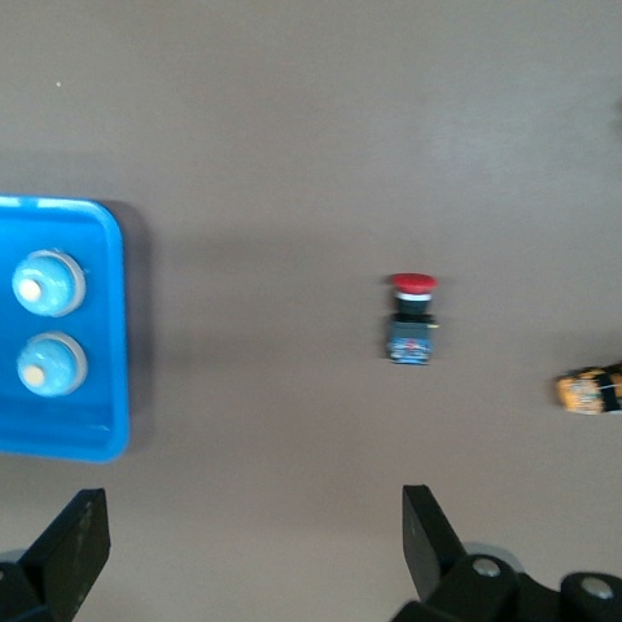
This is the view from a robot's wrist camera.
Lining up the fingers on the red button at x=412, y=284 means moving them 12.0 centimetres to the right and 5.3 centimetres up.
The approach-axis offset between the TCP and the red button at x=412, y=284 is 27.2 centimetres.
